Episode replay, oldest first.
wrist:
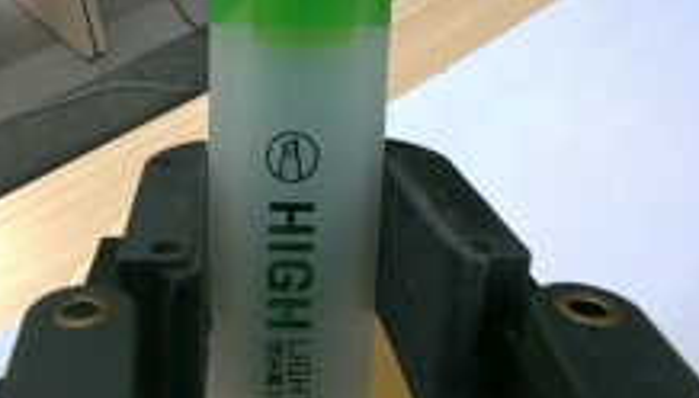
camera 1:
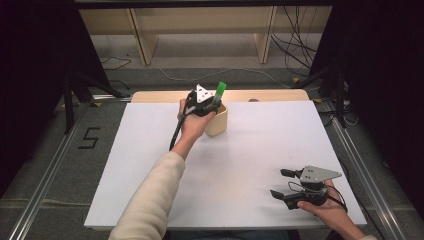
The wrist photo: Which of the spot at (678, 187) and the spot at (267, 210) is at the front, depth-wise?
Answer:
The spot at (267, 210)
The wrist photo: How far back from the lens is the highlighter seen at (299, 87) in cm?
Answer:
8.4 cm
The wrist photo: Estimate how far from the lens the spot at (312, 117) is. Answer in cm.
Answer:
8.6 cm
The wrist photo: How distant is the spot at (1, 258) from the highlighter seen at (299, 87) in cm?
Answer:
27.5 cm
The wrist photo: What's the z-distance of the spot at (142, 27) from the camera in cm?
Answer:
174.7 cm
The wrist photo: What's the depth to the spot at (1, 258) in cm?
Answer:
30.6 cm
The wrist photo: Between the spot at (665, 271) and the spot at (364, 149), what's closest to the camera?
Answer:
The spot at (364, 149)
